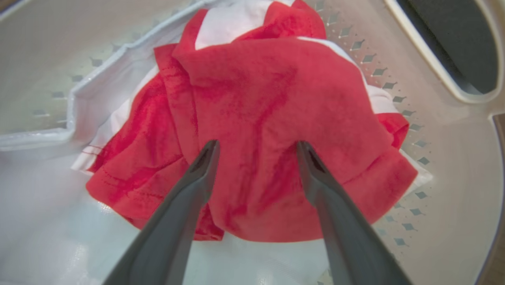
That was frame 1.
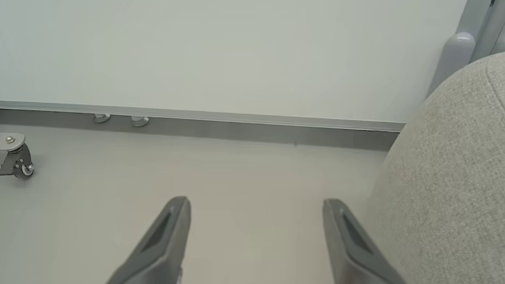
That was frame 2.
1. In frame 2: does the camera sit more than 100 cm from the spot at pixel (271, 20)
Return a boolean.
false
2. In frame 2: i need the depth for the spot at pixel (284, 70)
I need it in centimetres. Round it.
~56 cm
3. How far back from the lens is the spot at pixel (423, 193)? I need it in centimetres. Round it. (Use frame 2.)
~22 cm
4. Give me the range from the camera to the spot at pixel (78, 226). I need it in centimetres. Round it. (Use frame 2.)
~54 cm
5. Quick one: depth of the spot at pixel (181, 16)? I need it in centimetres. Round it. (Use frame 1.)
~11 cm
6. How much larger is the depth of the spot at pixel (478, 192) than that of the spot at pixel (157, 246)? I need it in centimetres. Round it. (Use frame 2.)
~10 cm
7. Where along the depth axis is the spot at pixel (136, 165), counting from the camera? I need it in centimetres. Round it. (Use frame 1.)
~12 cm
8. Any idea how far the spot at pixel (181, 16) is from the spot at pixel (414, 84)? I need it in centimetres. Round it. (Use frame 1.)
~15 cm
